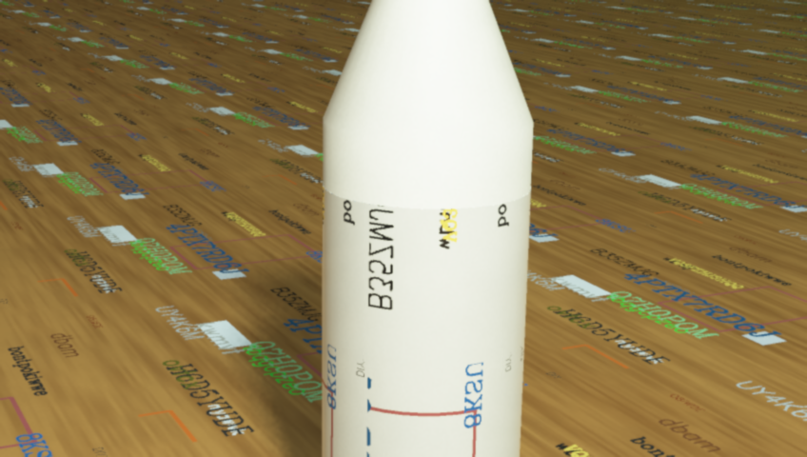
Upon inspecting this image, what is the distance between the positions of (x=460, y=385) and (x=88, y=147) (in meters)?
0.605

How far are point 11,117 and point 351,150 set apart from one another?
0.724 m

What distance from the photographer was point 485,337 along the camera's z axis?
326 mm

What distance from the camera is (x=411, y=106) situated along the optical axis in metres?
0.310

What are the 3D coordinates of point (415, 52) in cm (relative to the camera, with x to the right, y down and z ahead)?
(0.3, -4.1, 31.2)

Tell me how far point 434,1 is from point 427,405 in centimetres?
9.7

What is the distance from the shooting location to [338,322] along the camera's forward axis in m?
0.332

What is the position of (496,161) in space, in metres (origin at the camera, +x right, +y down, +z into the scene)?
(0.022, -0.016, 0.316)

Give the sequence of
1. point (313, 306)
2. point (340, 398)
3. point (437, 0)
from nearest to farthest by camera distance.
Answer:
point (437, 0), point (340, 398), point (313, 306)

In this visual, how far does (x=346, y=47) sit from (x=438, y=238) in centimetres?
114.1

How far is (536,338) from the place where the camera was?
0.525 m

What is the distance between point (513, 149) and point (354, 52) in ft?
0.149

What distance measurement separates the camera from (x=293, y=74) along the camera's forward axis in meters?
1.225

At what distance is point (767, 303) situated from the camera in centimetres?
57.5

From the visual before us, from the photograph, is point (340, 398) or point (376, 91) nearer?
point (376, 91)

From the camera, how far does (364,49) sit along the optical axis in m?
0.320

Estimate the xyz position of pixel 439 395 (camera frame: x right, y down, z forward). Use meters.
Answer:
(0.009, 0.041, 0.325)

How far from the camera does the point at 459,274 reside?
0.318 metres

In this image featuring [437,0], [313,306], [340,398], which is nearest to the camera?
[437,0]

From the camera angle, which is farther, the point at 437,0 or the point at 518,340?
the point at 518,340

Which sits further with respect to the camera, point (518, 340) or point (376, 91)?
point (518, 340)

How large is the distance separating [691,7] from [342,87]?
1752 mm

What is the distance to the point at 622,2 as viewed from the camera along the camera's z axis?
6.734 ft
